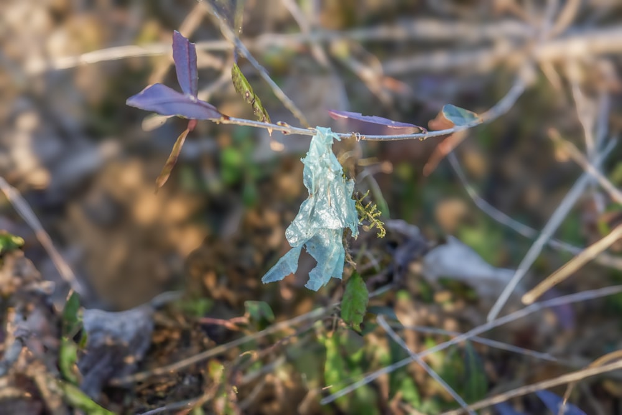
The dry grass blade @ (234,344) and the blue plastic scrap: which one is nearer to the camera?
the blue plastic scrap
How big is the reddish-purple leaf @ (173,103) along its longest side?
4 cm
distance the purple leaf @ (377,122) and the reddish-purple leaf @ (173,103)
8 cm
